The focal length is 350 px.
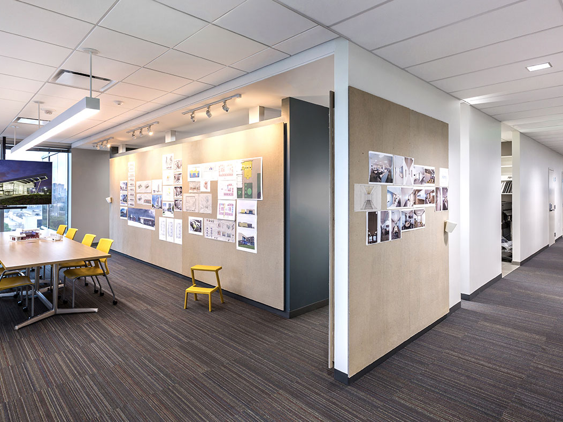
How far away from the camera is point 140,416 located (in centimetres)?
238

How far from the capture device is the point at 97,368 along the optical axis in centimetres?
301

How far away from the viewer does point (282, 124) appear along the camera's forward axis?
4.33m

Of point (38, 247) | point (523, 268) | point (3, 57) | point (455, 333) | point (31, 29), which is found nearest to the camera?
point (31, 29)

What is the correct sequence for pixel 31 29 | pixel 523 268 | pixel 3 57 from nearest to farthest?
pixel 31 29 → pixel 3 57 → pixel 523 268

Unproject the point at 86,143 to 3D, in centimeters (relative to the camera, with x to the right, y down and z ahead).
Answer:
(-479, -164, 838)

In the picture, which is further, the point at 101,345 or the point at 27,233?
the point at 27,233

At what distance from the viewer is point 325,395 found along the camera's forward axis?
2677mm

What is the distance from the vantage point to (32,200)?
8.06 m

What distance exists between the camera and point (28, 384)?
2.73m

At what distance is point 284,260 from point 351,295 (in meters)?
1.55

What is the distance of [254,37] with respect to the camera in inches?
112

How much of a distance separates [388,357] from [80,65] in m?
4.16

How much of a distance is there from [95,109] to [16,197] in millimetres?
6313

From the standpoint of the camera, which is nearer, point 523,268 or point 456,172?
point 456,172

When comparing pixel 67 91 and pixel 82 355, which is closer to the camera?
pixel 82 355

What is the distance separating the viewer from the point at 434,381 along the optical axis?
2915 mm

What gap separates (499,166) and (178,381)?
19.5ft

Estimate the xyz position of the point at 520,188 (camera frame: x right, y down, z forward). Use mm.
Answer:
(4693, -438, 7068)

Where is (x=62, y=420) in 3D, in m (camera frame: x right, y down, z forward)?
(-1.49, 1.42, 2.32)

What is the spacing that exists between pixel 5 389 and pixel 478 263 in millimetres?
5775

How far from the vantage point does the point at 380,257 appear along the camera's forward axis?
322 centimetres

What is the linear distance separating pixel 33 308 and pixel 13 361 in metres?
1.25
